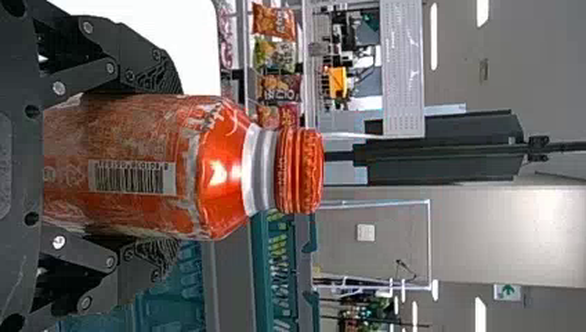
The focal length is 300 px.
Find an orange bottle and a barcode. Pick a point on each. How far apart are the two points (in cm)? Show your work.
Orange bottle: pixel (163, 165), depth ~ 11.4 cm
Barcode: pixel (116, 176), depth ~ 11.8 cm
Gap in the image plane ~ 2.1 cm
Depth gap = 11.8 - 11.4 = 0.4 cm
Straight-line distance = sqrt(gap in the image plane**2 + depth gap**2) = sqrt(2.1**2 + 0.4**2) = 2.1 cm
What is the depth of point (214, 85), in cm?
70.9
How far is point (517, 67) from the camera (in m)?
3.032
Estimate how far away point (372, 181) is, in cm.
159.7
